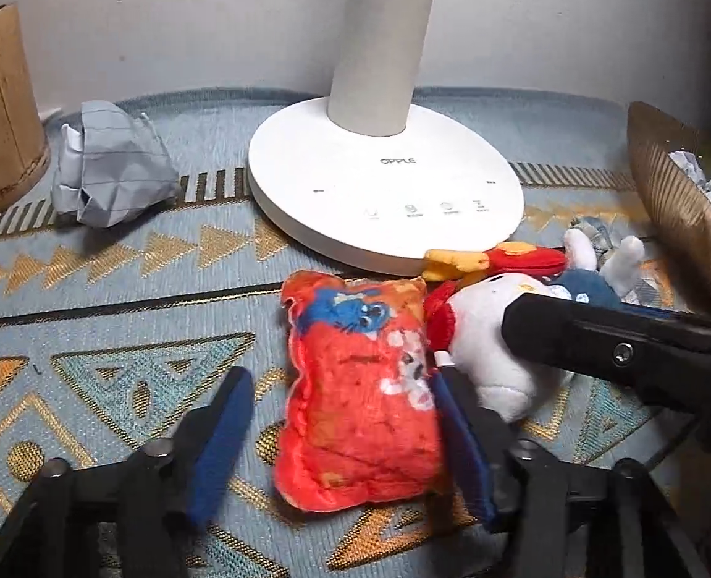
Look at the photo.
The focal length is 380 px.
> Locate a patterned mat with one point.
(x=36, y=309)
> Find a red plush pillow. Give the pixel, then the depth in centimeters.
(x=363, y=408), 10cm
